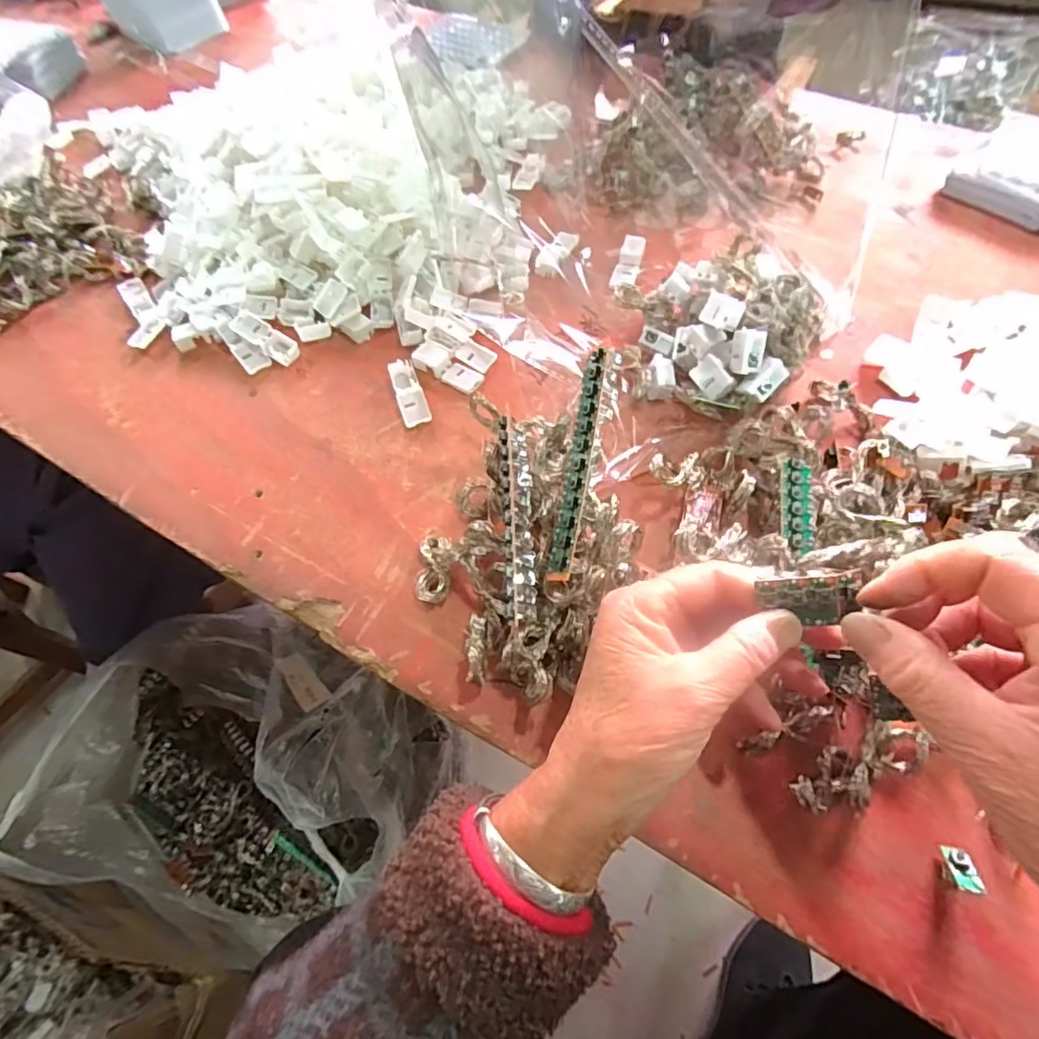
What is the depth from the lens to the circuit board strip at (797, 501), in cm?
31.4
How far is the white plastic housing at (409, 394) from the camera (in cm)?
41.2
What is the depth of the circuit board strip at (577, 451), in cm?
28.5
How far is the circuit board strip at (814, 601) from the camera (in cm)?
22.5
